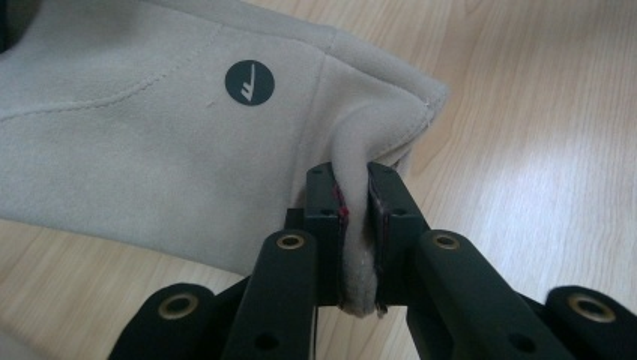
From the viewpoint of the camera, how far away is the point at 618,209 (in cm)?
16.4

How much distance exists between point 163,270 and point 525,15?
28.5 centimetres

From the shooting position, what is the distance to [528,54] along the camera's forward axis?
0.673 feet

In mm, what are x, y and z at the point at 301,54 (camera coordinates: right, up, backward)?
(-9, 64, -166)

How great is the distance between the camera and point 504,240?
0.17 m

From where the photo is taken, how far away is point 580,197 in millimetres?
169

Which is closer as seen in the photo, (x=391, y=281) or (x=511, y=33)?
(x=391, y=281)

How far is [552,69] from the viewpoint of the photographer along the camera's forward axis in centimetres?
19.8

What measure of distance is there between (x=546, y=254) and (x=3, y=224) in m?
0.34

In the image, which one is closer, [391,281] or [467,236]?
[391,281]

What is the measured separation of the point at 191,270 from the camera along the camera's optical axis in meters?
0.19

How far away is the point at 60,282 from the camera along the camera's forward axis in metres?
0.20

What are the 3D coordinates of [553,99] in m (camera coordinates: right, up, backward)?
(0.139, 0.048, -0.191)

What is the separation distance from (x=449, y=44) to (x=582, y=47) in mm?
77

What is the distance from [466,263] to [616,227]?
0.15 metres

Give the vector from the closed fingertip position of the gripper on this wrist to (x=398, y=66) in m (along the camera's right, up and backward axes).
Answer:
(0.029, 0.063, -0.045)

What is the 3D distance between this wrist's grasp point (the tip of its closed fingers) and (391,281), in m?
0.04

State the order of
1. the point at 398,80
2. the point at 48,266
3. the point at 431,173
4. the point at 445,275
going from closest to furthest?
1. the point at 445,275
2. the point at 398,80
3. the point at 431,173
4. the point at 48,266

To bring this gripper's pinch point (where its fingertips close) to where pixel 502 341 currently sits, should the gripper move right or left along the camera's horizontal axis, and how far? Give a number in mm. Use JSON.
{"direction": "right", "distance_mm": 16}

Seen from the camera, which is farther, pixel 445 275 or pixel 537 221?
pixel 537 221

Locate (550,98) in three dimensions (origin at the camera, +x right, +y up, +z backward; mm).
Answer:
(138, 49, -192)

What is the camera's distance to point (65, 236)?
0.710 ft

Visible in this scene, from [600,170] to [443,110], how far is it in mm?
87

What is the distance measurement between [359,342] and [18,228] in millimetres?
243

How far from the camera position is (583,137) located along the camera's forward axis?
0.592 feet

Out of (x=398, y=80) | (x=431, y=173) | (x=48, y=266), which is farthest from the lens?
(x=48, y=266)

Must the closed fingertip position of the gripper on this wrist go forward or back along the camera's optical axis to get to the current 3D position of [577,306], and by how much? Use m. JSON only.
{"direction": "back", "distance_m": 0.059}
